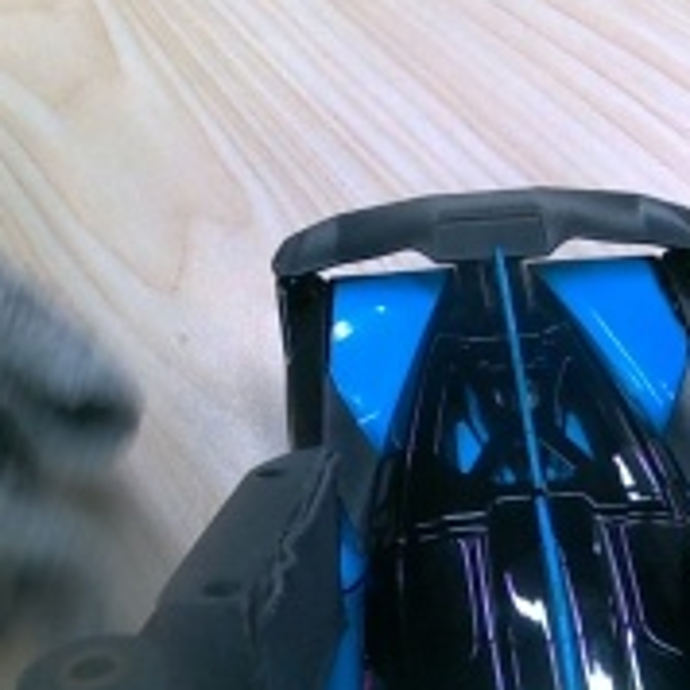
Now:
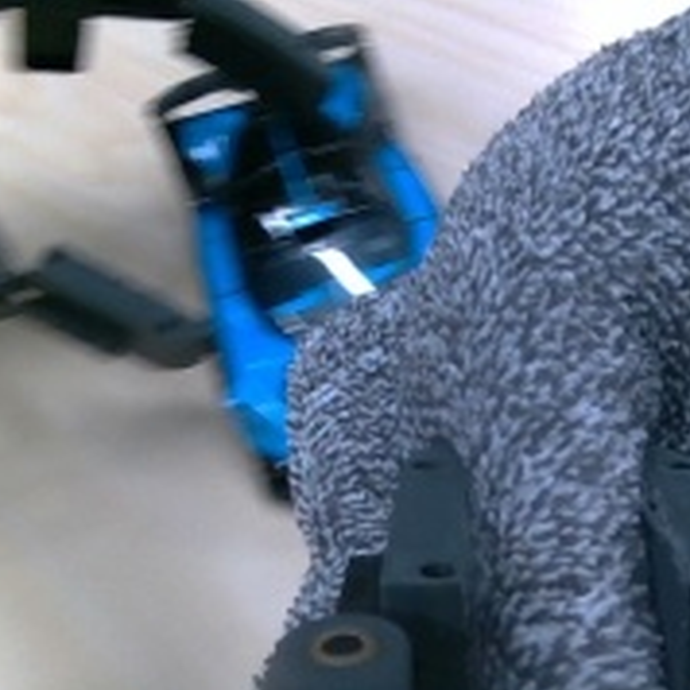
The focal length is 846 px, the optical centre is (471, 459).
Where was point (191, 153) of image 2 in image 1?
[333, 374]
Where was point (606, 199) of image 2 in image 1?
moved
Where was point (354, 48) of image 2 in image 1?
out of view
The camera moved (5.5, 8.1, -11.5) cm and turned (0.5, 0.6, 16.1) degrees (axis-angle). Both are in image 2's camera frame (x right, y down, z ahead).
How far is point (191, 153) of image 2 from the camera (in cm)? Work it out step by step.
Match in image 1: (333, 374)
Lens distortion: small
Corrected for the turn = (333, 374) rotated by (-0.5, -0.6, -16.1) degrees = (307, 424)
Disparity in y = 424 - 153 = 271 px
Pixels from centre = 424 - 459 = -35 px
Depth = (focal length * move down - pixels from centre * move ahead) / disparity = (846 * 8.1 - (-35) * (-11.5)) / 271 = (6852.6 - 402.5) / 271 = 6450.1 / 271 = 23.8 cm
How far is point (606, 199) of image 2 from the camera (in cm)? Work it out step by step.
Match in image 1: it moved, so can't triangulate
Estimated depth ~ 9.0 cm
